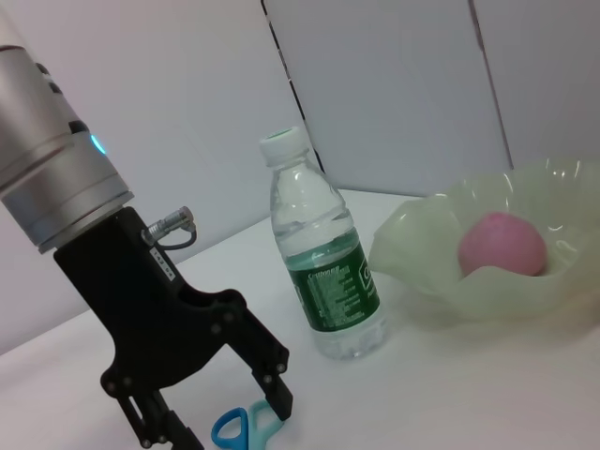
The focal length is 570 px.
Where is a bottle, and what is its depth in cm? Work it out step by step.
Pixel: (315, 233)
Opposite edges: (276, 133), (362, 354)
Size in the image = √((362 − 276)² + (354 − 133)²) = 237 px
Physical size ≈ 17.9 cm
Depth = focal length × physical size ÷ size in the image = 570 × 17.9 ÷ 237 = 43.1 cm
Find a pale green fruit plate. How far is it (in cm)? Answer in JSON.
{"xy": [553, 194], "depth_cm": 50.3}
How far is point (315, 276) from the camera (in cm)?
41.0
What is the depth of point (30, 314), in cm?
76.8
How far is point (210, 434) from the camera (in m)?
0.415
